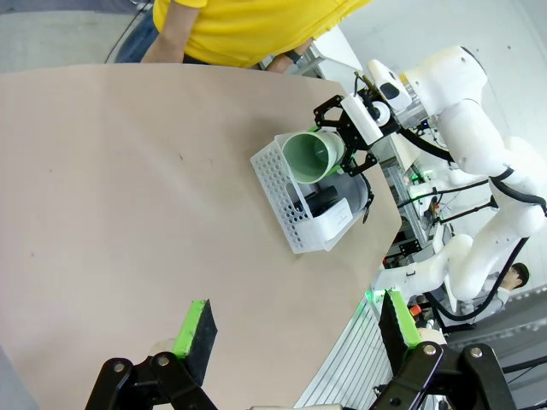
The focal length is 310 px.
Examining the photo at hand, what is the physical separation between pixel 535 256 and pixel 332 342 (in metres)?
3.419

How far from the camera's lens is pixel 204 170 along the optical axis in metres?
0.459

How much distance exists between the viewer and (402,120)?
44.0 cm

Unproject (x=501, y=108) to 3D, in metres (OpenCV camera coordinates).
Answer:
(2.218, -1.129, 2.388)

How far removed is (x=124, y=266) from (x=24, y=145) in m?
0.185

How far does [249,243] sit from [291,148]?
178 mm

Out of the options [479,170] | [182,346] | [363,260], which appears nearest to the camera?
[182,346]

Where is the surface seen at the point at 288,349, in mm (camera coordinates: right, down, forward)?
(14, 214, 481)

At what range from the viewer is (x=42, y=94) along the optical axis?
10.79 inches

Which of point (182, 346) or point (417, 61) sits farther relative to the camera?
point (417, 61)

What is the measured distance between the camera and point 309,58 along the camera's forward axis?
1165 millimetres

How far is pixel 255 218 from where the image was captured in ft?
1.693

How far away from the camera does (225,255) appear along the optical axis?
0.441m

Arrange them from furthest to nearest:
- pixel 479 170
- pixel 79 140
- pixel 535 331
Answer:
pixel 535 331 > pixel 479 170 > pixel 79 140

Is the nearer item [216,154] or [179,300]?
[179,300]

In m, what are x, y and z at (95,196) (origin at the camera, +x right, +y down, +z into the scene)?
(-0.212, -0.027, 0.312)

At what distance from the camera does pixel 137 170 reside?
1.198 ft

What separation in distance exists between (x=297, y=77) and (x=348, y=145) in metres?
0.434

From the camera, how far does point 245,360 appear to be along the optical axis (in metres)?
0.409

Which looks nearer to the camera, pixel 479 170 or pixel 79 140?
pixel 79 140

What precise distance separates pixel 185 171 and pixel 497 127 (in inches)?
127.66

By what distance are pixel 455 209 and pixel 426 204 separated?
1145 mm

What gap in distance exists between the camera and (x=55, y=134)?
0.284 metres
